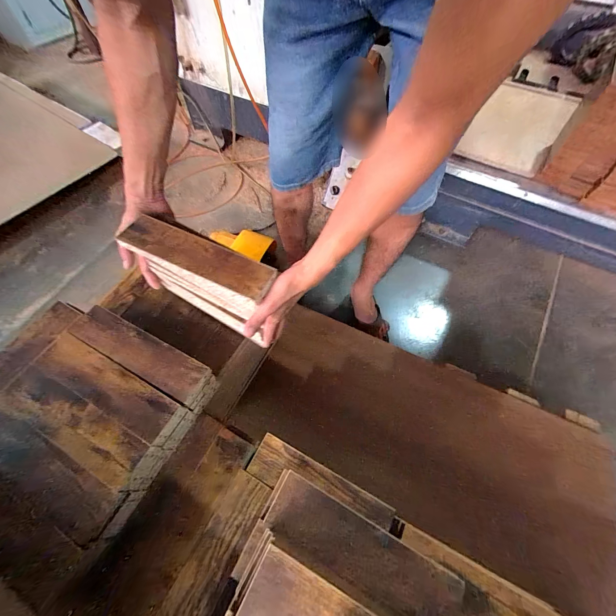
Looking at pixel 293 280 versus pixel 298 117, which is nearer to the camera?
pixel 293 280

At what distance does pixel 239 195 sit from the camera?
1193 mm

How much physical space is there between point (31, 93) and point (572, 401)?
2538 mm

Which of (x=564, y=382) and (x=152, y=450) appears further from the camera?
(x=564, y=382)

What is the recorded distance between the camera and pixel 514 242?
1016 mm

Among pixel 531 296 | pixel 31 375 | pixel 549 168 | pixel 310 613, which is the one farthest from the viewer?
pixel 531 296

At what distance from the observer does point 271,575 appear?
260 mm

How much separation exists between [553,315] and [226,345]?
1024mm

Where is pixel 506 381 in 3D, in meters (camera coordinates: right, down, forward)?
(0.582, 0.215, 0.843)

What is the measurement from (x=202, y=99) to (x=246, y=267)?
116.0cm

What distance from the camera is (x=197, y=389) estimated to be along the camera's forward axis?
0.445 metres

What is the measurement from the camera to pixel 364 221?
13.58 inches

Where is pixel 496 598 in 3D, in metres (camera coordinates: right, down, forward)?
(0.246, 0.379, 0.375)

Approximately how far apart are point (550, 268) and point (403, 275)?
50.2cm

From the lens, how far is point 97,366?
1.485 feet

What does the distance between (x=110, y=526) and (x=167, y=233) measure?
413 mm

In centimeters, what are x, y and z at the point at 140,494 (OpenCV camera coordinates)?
(-24.3, 27.1, 41.6)

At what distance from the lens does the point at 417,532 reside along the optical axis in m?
0.409

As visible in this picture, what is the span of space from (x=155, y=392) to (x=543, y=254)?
124.4 cm

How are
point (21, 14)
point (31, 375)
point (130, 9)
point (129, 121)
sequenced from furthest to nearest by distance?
point (21, 14), point (31, 375), point (129, 121), point (130, 9)

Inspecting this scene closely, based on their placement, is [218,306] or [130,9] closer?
[130,9]

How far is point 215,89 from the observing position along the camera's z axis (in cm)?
108.4

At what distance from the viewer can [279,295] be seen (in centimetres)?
41.4
